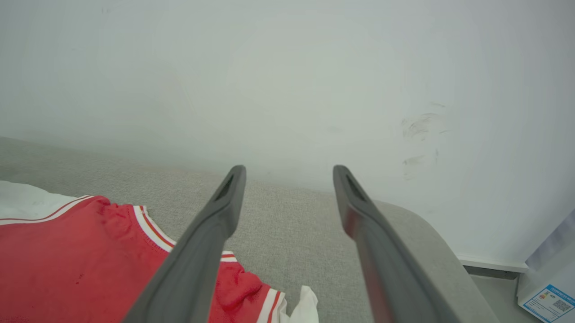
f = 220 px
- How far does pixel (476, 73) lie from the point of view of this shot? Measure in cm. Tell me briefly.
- Along the camera's viewing axis, pixel (476, 73) is 45.6 centimeters out.
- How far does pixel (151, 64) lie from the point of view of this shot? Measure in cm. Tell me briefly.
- Along the camera's viewing axis, pixel (151, 64) is 49.8 centimeters out.
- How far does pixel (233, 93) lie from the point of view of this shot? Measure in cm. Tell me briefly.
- Along the camera's viewing axis, pixel (233, 93) is 51.3 centimeters out.
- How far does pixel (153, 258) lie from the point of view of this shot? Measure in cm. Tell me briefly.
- Along the camera's viewing axis, pixel (153, 258) is 22.7 centimeters out.
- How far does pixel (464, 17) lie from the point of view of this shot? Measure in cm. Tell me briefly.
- Along the camera's viewing axis, pixel (464, 17) is 41.3 centimeters out.
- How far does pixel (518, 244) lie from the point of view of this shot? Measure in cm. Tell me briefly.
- Along the camera's viewing axis, pixel (518, 244) is 66.1 centimeters out.
